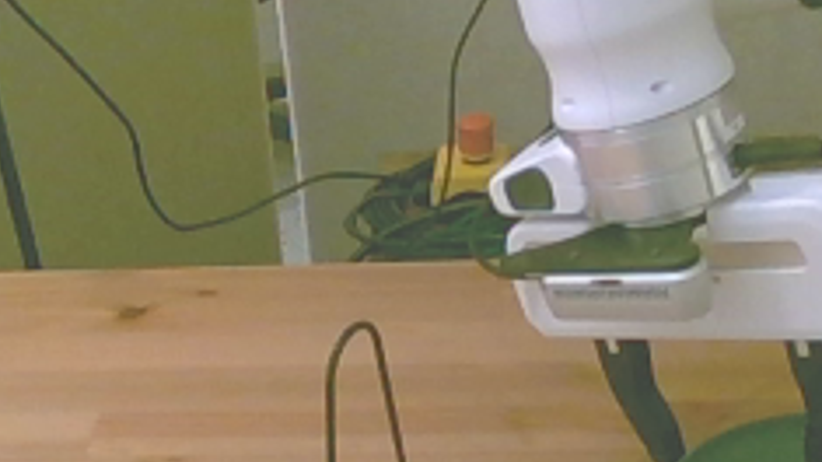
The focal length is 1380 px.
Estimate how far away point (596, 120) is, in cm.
61.7
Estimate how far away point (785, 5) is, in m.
0.656
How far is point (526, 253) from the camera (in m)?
0.714
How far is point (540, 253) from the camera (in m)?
0.713
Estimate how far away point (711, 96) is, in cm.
61.7
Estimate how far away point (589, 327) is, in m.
0.721
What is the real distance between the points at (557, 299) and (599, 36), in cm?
16.8
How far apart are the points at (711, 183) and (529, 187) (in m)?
0.093
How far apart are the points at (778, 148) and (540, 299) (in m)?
0.161
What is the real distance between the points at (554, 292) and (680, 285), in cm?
7.6
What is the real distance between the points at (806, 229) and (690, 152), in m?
0.062
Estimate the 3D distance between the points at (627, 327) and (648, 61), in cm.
15.4
